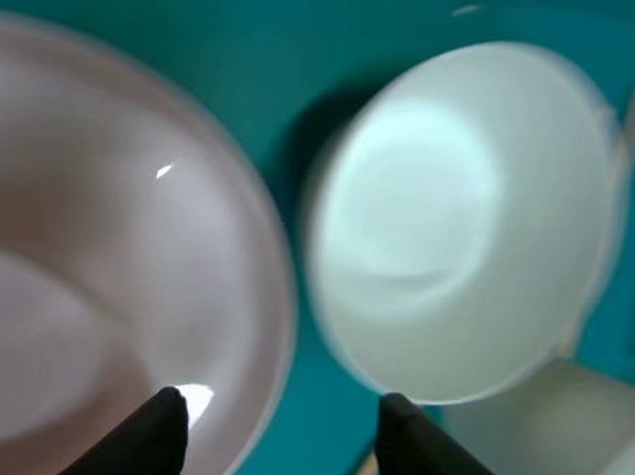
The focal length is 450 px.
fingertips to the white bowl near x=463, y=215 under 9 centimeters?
No
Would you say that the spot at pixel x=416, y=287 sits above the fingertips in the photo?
Yes
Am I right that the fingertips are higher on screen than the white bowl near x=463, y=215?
No
